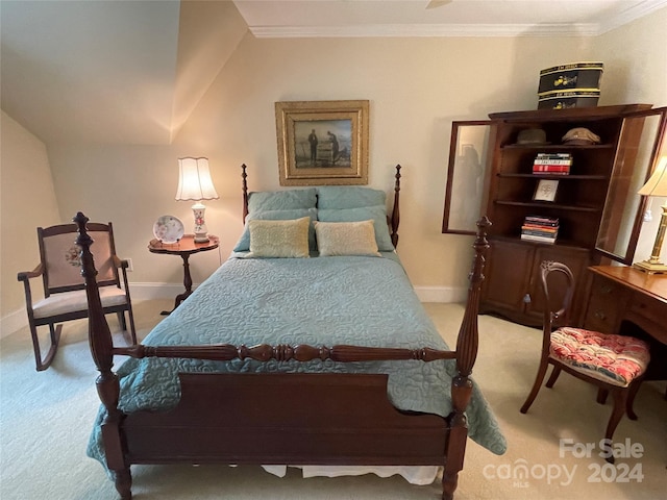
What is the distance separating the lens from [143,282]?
349 centimetres

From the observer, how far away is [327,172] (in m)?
3.12

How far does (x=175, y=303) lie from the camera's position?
3.23m

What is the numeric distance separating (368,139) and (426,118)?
21.2 inches

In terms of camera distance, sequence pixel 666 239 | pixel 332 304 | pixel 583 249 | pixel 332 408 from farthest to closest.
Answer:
pixel 583 249, pixel 666 239, pixel 332 304, pixel 332 408

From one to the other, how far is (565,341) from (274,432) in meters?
1.59

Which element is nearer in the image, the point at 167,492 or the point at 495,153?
the point at 167,492

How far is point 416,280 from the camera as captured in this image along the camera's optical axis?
134 inches

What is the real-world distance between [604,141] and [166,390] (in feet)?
11.0

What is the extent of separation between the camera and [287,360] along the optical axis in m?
1.22

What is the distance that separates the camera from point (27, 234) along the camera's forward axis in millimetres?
2955

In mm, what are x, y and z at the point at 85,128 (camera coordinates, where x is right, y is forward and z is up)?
(-2154, 2947, 1057)

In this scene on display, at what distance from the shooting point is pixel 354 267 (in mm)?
2295

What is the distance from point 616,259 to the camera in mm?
2271

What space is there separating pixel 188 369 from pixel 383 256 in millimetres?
1614

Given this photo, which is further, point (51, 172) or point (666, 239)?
point (51, 172)

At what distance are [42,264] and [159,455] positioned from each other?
6.09ft

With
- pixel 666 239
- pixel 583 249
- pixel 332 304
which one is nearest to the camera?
pixel 332 304

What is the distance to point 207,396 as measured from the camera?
129cm

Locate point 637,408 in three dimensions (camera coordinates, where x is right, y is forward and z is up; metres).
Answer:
(1.76, 1.96, -0.92)

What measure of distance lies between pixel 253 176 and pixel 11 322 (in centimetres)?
232

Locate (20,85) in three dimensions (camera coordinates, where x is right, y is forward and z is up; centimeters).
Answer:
(-232, 251, 122)

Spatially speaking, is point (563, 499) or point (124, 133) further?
point (124, 133)
